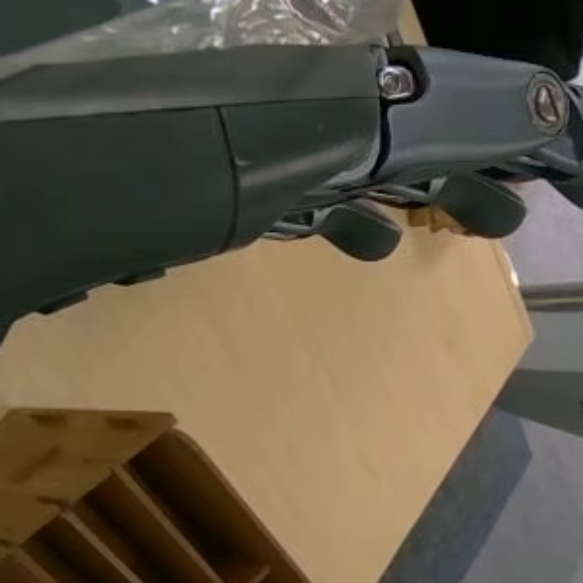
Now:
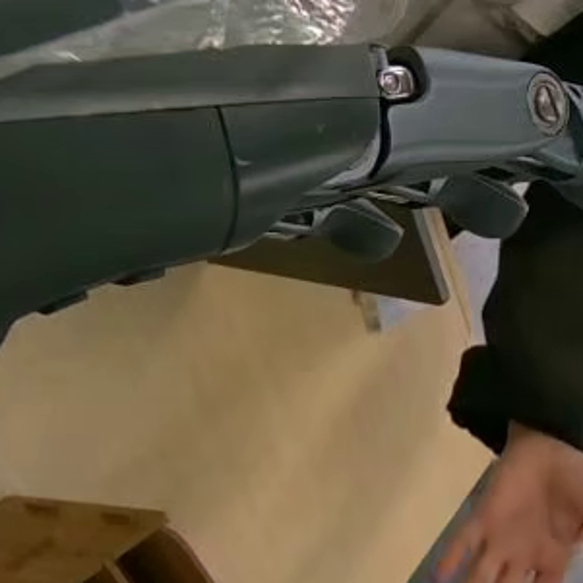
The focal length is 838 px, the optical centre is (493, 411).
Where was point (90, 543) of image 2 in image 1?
[97, 449]
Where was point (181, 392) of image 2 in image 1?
[187, 297]
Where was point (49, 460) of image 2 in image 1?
[54, 370]
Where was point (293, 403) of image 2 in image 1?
[307, 307]
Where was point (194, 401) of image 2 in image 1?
[202, 307]
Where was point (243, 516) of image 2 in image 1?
[262, 424]
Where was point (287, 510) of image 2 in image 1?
[308, 417]
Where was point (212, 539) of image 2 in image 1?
[232, 448]
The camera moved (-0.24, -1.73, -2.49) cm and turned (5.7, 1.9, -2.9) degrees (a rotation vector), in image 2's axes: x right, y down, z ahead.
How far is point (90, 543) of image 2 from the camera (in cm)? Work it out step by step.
In image 1: (97, 449)
Lens distortion: small
Corrected for the turn = (97, 449) rotated by (-5.7, -1.9, 2.9) degrees = (55, 513)
Shift in x = 55 - 90 = -35 px
Pixels from centre = 55 - 493 = -438 px
Depth = (focal length * move right - pixels from centre * move ahead) / shift = (838 * (-0.24) - (-438) * (-2.49)) / (-35) = (-201.12 - 1090.62) / (-35) = -1291.74 / (-35) = 36.9 cm
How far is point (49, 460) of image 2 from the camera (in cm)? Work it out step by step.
In image 1: (54, 370)
Lens distortion: small
Corrected for the turn = (54, 370) rotated by (-5.7, -1.9, 2.9) degrees = (19, 430)
Shift in x = 19 - 49 = -30 px
Pixels from centre = 19 - 493 = -474 px
Depth = (focal length * move right - pixels from centre * move ahead) / shift = (838 * (-0.24) - (-474) * (-2.49)) / (-30) = (-201.12 - 1180.26) / (-30) = -1381.38 / (-30) = 46.0 cm
